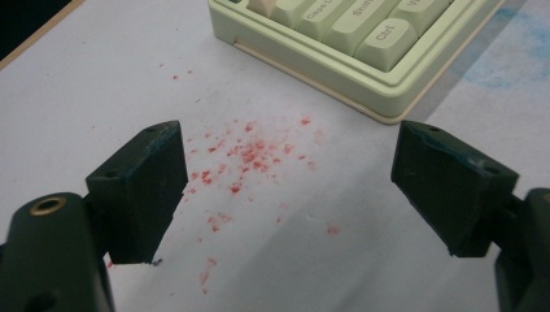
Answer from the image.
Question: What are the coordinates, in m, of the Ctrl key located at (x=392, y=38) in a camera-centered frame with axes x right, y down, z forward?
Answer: (0.049, -0.050, 0.118)

